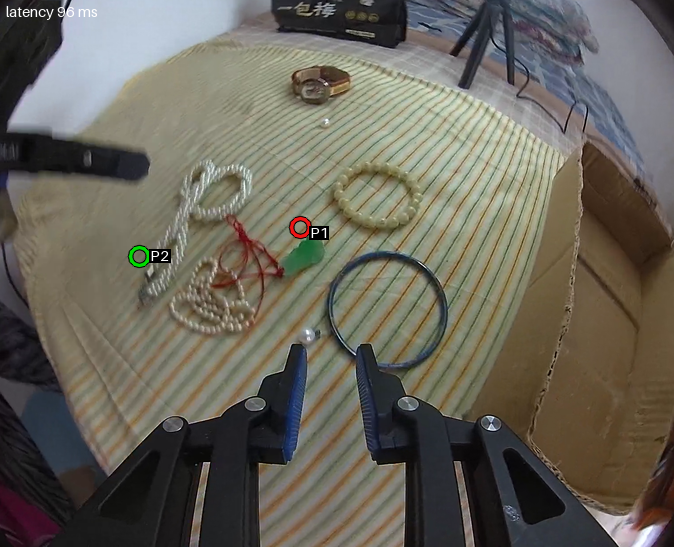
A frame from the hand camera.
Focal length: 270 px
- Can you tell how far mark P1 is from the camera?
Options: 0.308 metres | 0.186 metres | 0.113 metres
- 0.186 metres
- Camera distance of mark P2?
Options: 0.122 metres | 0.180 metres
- 0.180 metres
